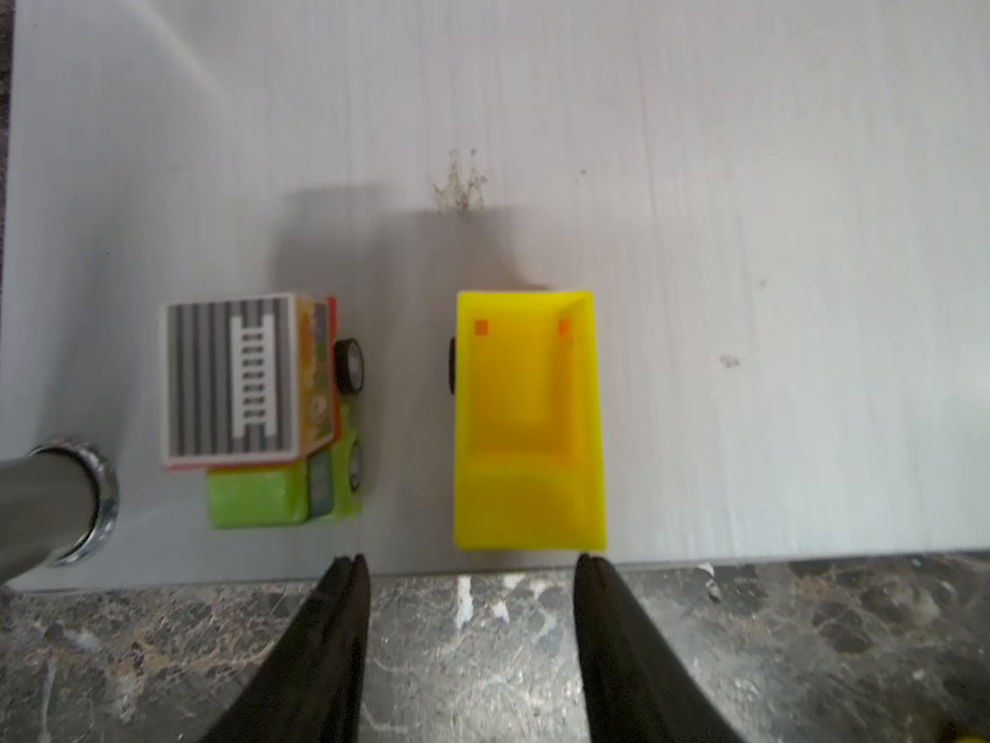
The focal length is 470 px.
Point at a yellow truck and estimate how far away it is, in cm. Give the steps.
Position in the image: (526, 419)
Edge pixels: (455, 421), (600, 421)
Size in pixels = 600 − 455 = 145 px
Actual size ≈ 2.6 cm
Depth = focal length × actual size / size in pixels = 470 × 2.6 / 145 = 8.4 cm
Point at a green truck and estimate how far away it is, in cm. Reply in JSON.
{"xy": [260, 404], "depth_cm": 8.5}
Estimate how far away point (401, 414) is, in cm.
12.0
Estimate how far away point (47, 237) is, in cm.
13.2
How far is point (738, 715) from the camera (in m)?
0.166
